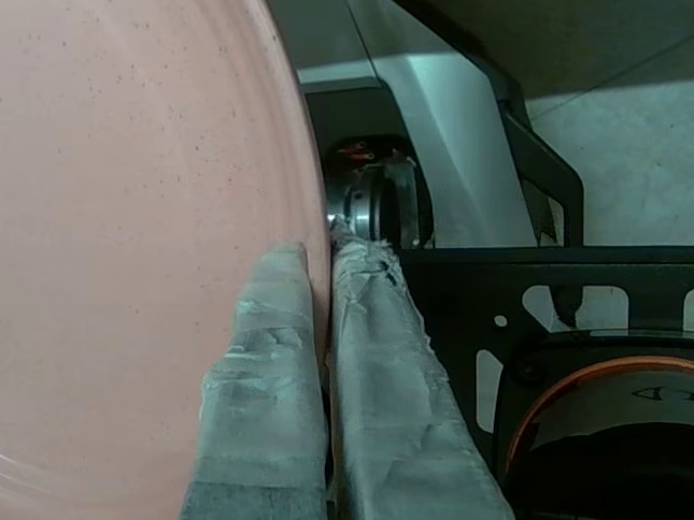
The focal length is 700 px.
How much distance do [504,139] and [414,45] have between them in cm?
13.1

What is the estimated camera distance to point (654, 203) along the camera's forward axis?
3.039 feet

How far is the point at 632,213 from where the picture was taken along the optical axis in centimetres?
94.1

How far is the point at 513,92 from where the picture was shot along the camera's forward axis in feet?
2.443

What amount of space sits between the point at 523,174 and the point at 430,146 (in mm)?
98

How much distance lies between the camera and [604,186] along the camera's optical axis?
36.98 inches

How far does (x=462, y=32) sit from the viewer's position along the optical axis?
73.1cm

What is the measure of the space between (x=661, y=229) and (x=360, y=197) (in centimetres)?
40.3

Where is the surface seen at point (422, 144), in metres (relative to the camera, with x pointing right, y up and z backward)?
(0.075, 0.118, -0.735)

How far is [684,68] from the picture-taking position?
33.88 inches

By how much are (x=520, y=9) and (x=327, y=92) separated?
308mm

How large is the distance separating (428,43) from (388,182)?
17.0cm

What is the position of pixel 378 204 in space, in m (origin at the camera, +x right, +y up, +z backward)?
(0.033, 0.062, -0.812)

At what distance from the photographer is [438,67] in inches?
27.55

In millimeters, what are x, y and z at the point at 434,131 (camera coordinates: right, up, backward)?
(85, 129, -724)

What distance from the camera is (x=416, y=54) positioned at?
0.696 metres

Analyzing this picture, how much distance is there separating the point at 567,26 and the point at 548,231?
28.4cm

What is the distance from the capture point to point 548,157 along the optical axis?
2.416ft
